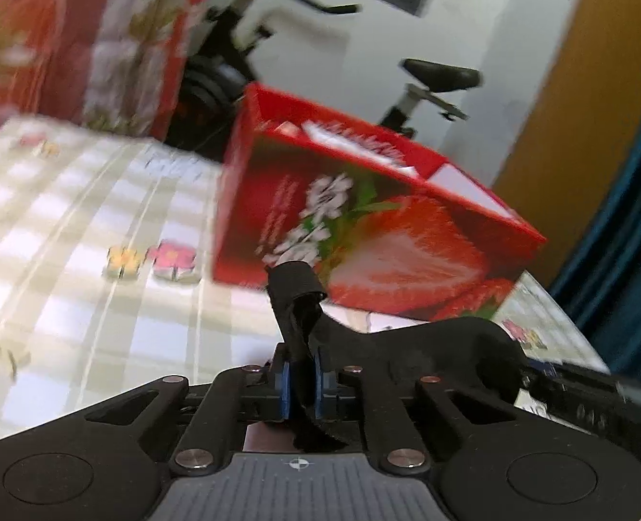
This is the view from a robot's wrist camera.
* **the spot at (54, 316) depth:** 7.1 inches
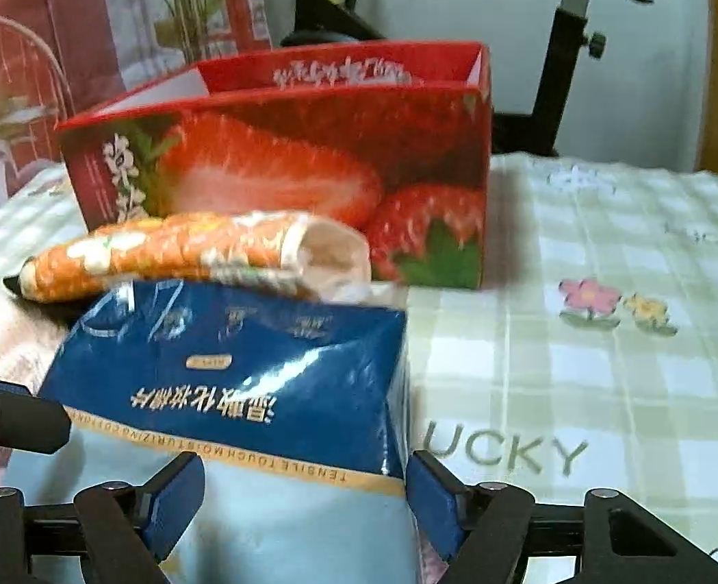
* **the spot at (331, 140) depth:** 11.2 inches
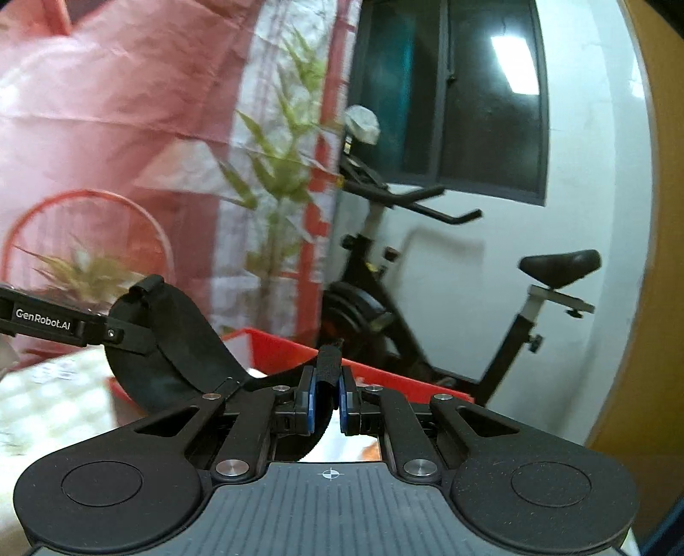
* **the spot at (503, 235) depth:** 40.0 inches
